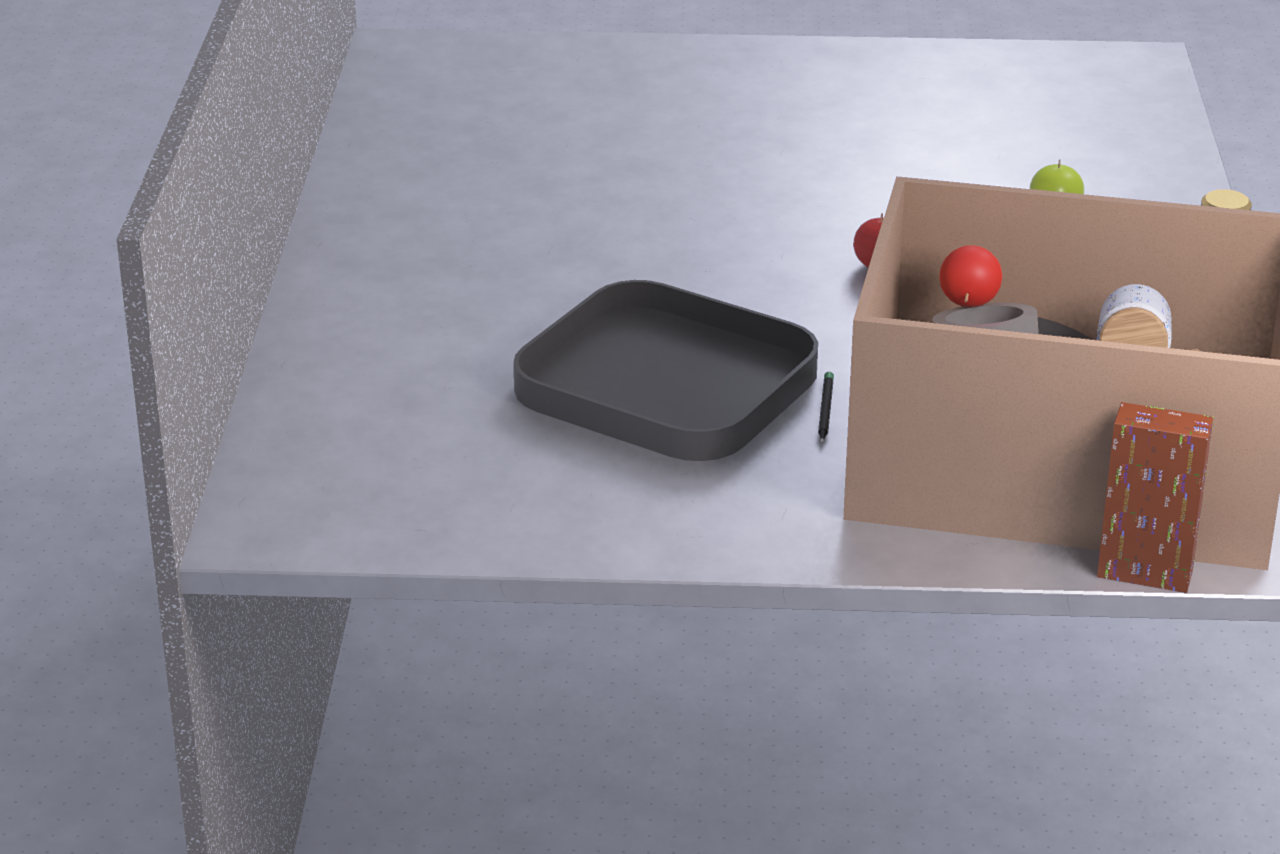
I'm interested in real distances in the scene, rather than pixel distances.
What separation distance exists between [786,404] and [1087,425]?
384 mm

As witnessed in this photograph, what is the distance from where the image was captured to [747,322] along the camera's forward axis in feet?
9.377

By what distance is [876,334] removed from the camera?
8.081 feet

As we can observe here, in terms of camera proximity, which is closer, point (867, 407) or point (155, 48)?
point (867, 407)

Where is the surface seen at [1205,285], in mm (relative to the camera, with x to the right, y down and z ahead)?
(566, -142, 2688)

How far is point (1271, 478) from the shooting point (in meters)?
2.454

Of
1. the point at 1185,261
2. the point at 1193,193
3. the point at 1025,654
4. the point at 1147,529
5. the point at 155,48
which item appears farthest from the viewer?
the point at 155,48

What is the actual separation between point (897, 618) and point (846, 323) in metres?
0.818

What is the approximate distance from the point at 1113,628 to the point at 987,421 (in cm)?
118.8

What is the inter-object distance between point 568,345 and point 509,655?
801mm

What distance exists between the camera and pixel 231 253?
8.958ft

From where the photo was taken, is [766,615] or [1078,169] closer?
[1078,169]

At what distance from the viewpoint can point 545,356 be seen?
2825mm

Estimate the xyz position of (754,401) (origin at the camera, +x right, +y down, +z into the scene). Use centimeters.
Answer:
(11.7, -2.6, 275.5)

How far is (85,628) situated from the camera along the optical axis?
359.6 centimetres

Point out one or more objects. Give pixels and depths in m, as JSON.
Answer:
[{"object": "box", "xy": [1154, 496], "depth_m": 2.431}, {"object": "pen", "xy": [826, 405], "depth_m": 2.735}]

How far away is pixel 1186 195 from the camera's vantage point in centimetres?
315.6

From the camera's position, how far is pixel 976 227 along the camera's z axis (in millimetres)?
2709
